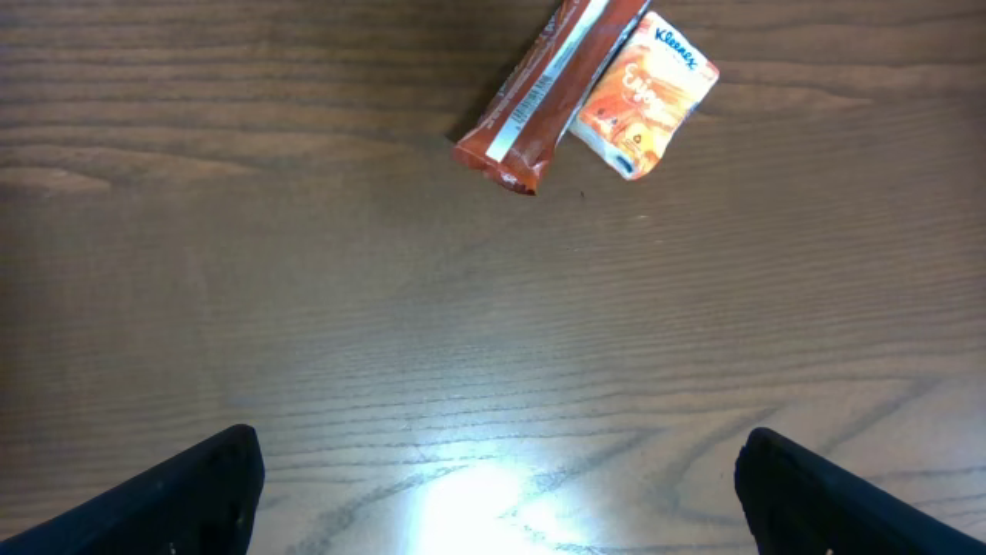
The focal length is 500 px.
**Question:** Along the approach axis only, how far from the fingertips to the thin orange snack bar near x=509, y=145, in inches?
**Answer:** roughly 7.6 in

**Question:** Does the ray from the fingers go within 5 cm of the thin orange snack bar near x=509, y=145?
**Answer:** yes

